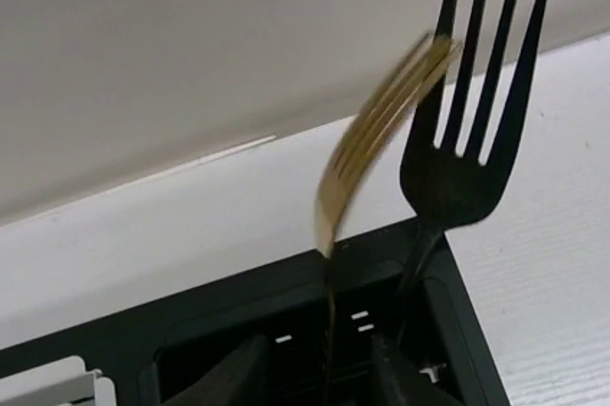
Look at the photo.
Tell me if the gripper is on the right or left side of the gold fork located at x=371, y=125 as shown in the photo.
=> left
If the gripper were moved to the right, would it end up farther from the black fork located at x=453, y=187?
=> no
